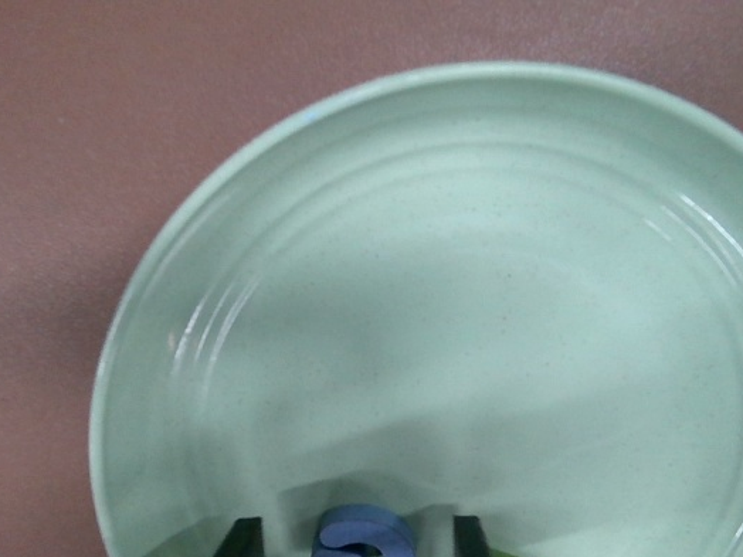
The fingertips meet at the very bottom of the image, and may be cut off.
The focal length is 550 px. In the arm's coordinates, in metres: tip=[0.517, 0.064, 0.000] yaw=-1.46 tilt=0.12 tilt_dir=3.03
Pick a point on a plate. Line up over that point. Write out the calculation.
Plate: at (521, 296)
Spot straight below the gripper: (357, 542)
Error right in the picture ≈ 0.046 m
Error up in the picture ≈ 0.073 m
Picture right, in the arm's axes = (cos(yaw), sin(yaw)) = (cos(-1.46), sin(-1.46)) = (0.111, -0.994)
Picture up, in the arm's axes = (-sin(yaw), cos(yaw)) = (0.994, 0.111)
Move = error right · picture right + error up · picture up = 0.046 · (0.111, -0.994) + 0.073 · (0.994, 0.111) = (0.078, -0.038) m
New position = tip + move = (0.517, 0.064) + (0.078, -0.038) = (0.595, 0.026) m
Length of the move = √(0.078² + (-0.038)²) = 0.087 m
Lined up to begin with (within 0.02 m)? 0.087 ≥ 0.02, so no
